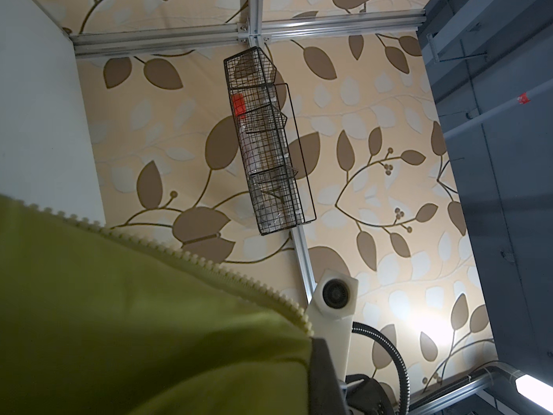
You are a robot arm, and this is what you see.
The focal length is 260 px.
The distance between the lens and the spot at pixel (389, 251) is 28.6 inches.
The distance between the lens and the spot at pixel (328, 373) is 2.9 inches.
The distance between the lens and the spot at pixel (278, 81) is 29.0 inches.
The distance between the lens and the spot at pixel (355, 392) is 10.4 inches.
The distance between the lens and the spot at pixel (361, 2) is 27.8 inches.
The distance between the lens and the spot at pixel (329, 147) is 28.9 inches.
